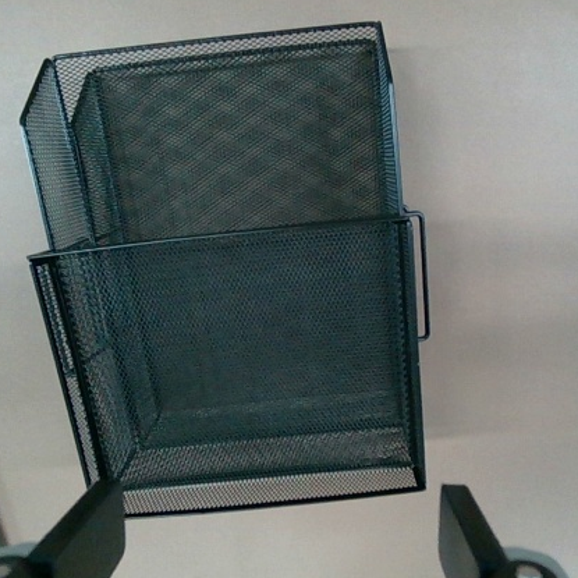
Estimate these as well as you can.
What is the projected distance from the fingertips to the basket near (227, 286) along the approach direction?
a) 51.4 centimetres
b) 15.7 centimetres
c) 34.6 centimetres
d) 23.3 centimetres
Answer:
c
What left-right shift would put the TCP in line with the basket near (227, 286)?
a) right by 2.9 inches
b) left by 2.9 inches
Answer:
b
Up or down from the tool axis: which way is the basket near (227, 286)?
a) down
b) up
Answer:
b
